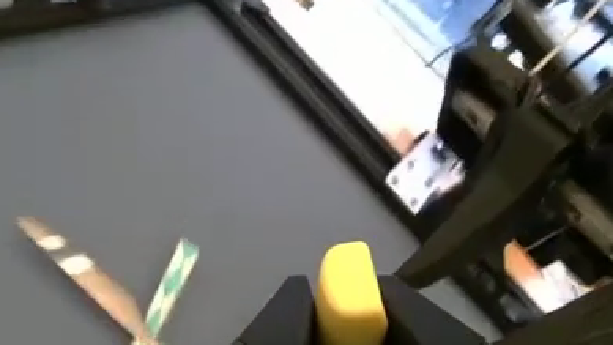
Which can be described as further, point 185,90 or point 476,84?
point 185,90

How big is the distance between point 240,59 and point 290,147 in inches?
4.59

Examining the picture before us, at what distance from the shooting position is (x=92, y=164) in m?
0.361

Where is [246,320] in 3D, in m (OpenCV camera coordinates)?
(-0.043, 0.107, 0.360)

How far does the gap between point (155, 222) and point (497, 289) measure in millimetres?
379

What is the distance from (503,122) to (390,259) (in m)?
0.308

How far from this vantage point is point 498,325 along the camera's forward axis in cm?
54.5

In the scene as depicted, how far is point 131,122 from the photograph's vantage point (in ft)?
1.332

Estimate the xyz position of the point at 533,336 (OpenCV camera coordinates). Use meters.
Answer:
(0.074, 0.054, 0.165)

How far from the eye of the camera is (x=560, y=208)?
0.206m

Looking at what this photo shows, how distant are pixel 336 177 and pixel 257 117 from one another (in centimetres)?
10.1

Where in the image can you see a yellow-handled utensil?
[349,322]

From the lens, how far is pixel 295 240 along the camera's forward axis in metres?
0.438

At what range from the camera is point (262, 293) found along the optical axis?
38.3 cm

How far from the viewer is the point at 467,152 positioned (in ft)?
0.832

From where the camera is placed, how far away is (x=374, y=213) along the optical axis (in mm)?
532

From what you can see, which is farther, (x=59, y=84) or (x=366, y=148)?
(x=366, y=148)
